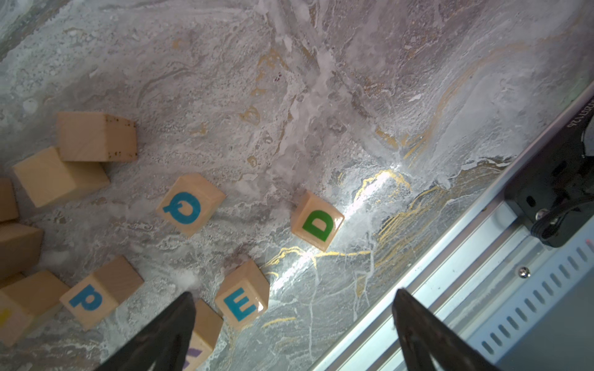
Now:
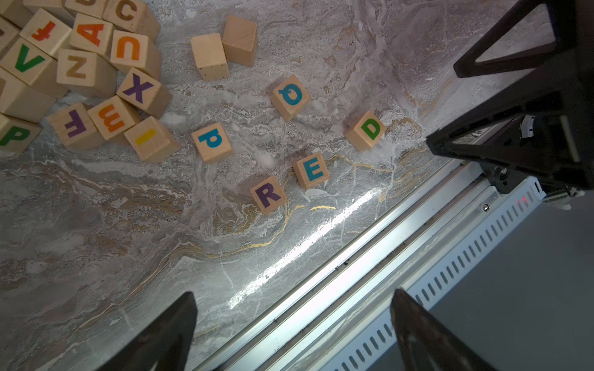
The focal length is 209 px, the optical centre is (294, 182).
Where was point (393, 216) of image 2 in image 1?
[379, 309]
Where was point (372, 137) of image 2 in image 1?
[322, 237]
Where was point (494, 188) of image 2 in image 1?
[536, 240]
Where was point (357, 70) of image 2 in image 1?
[294, 119]
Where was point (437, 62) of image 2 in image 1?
[428, 66]
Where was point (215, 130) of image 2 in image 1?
[89, 286]
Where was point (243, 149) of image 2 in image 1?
[154, 273]
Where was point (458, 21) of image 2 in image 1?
out of view
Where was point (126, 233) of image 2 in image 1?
out of view
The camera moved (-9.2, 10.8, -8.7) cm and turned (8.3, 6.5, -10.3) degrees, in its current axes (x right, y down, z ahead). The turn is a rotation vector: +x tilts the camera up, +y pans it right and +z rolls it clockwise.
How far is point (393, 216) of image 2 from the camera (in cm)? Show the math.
Match in image 1: (379, 309)
Lens distortion: small, but non-square pixels can throw off triangulation
Depth by eye ≈ 26.8 cm
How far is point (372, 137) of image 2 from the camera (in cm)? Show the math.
Match in image 1: (322, 237)
Lens distortion: small
Corrected for the turn = (322, 237) rotated by (-8.3, -6.5, 10.3) degrees = (286, 273)
Parallax in y = 273 - 137 = 136 px
Pixels from centre = 273 - 182 = 91 px
Depth = (focal length · move down - pixels from centre · move ahead) / parallax = (209 · 10.8 - 91 · (-8.7)) / 136 = (2257.2 - (-791.7)) / 136 = 3048.9 / 136 = 22.4 cm
